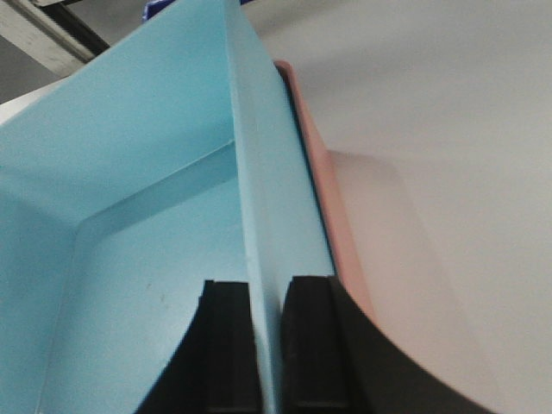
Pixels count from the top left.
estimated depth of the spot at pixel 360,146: 322 millimeters
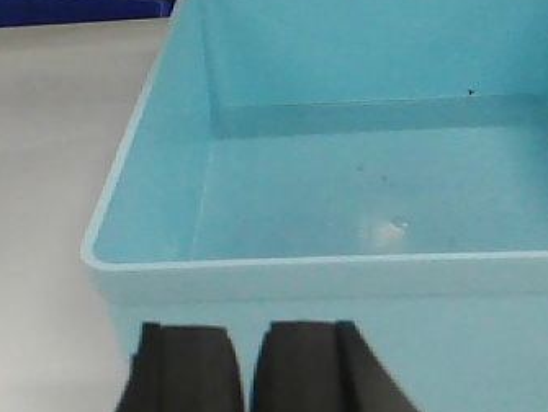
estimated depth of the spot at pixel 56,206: 452 millimeters
